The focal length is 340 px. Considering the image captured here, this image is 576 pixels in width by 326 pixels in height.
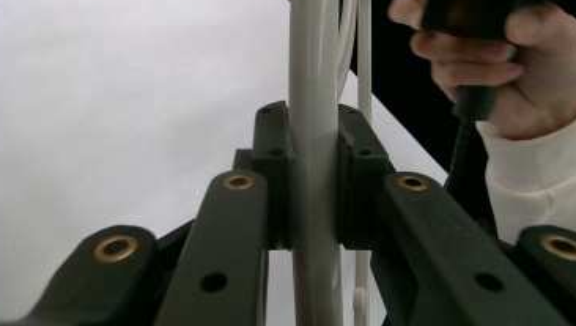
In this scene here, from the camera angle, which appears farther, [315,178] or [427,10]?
[427,10]

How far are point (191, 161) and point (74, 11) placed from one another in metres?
0.183

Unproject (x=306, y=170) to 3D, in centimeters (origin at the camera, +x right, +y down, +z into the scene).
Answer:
(0.5, 0.2, 9.3)

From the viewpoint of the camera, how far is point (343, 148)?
0.300ft

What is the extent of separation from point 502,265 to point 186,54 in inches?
14.71

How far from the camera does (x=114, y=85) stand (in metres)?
0.299

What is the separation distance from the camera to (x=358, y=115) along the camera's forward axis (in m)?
0.109

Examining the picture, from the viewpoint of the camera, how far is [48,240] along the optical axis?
21.1 cm

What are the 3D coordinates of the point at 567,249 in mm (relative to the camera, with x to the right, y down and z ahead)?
(53, 16, 64)

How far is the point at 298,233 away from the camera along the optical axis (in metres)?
0.094

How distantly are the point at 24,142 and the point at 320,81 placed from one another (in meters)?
0.238

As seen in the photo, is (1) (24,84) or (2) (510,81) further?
(1) (24,84)

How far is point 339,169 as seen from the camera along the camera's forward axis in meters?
0.094

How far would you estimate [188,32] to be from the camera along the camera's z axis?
0.394 metres

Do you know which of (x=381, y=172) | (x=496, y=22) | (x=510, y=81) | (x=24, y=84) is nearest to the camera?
(x=381, y=172)

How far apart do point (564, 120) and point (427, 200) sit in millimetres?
242

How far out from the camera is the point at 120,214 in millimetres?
243

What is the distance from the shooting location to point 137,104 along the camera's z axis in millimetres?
302

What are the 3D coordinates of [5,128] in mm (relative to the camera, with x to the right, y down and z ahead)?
(-194, -24, 232)

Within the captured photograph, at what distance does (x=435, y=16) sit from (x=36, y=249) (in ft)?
0.915

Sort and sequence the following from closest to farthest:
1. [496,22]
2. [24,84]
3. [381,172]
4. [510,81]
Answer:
[381,172]
[496,22]
[510,81]
[24,84]

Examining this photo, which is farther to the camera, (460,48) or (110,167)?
(110,167)
